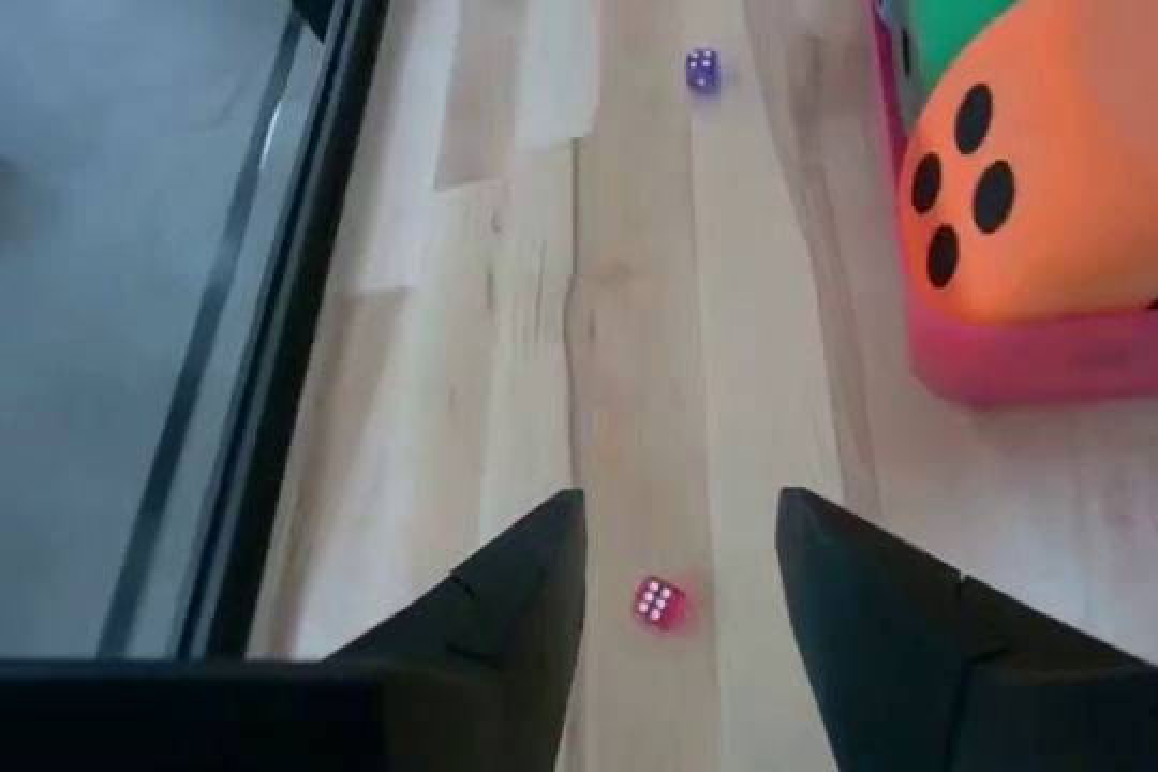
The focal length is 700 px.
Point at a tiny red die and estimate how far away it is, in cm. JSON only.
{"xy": [657, 605], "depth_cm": 22.1}
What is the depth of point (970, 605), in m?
0.068
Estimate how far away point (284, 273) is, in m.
0.329
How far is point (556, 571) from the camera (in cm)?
7.8
